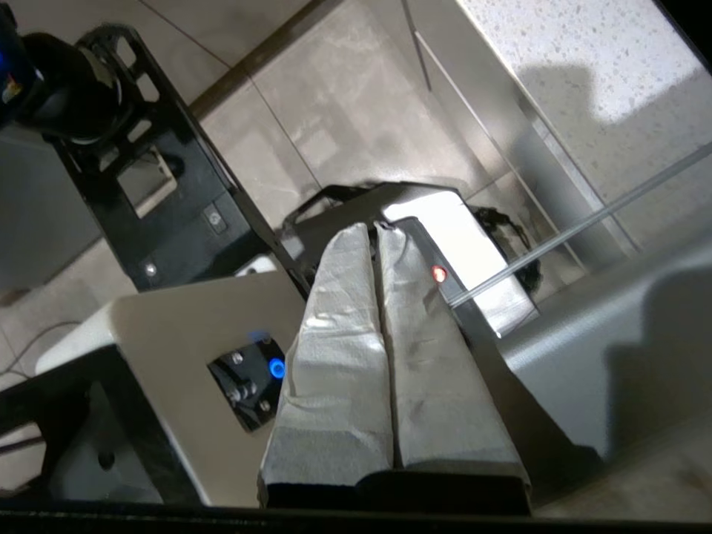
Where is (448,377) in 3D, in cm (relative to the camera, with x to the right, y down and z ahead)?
(1.5, 1.8, 7.9)

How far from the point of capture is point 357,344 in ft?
0.269

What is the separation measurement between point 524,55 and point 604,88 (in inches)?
2.29

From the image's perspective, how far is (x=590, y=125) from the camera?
33.6 cm

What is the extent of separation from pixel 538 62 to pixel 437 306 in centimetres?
31.3

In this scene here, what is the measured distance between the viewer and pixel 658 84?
12.78 inches

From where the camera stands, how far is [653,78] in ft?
1.067

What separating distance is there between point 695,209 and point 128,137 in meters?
0.443

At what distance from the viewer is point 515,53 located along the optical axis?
347 millimetres

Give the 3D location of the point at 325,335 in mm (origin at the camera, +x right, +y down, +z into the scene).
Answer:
(-6, 12, 84)

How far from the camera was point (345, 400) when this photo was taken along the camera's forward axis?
74mm

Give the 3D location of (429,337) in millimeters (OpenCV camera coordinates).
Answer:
(13, 12, 85)

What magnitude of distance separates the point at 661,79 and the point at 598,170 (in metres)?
0.067

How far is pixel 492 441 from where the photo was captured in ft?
0.233

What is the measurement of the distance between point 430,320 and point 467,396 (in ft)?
0.055

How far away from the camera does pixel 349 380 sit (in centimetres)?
7.7

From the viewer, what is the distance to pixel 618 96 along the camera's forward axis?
0.331 m
